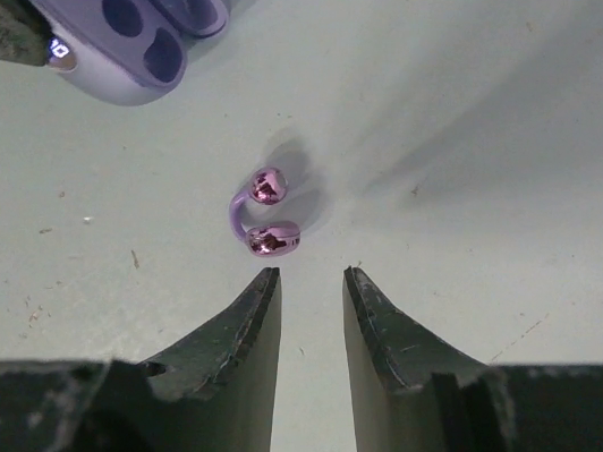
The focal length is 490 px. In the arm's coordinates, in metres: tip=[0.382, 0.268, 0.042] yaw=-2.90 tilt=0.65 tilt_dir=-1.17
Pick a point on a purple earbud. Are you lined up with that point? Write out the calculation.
Purple earbud: pixel (271, 240)
Going straight down, the gripper lands at: (320, 251)
Offset right in the image ≈ -0.017 m
Offset up in the image ≈ 0.004 m
Image right, in the arm's axes = (cos(yaw), sin(yaw)) = (cos(-2.90), sin(-2.90)) = (-0.971, -0.239)
Image up, in the arm's axes = (-sin(yaw), cos(yaw)) = (0.239, -0.971)
Move = offset right * image right + offset up * image up = -0.017 * (-0.971, -0.239) + 0.004 * (0.239, -0.971) = (0.017, 0.000) m
Target = tip + move = (0.382, 0.268) + (0.017, 0.000) = (0.399, 0.268) m
Distance to move = sqrt(0.017^2 + 0.000^2) = 0.017 m
Lined up (within 0.02 m)? 0.017 < 0.02, so yes
